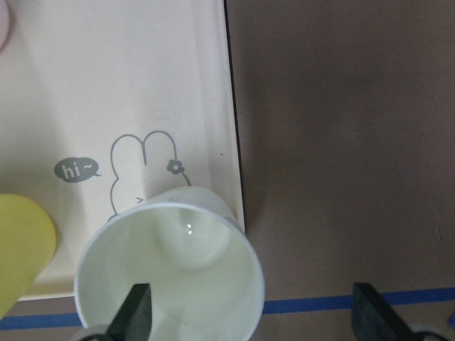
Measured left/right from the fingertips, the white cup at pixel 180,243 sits 0.045 meters left.
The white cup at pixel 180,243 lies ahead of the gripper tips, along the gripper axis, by 0.059 meters.
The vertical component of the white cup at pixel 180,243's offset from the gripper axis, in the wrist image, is 0.003 meters up.
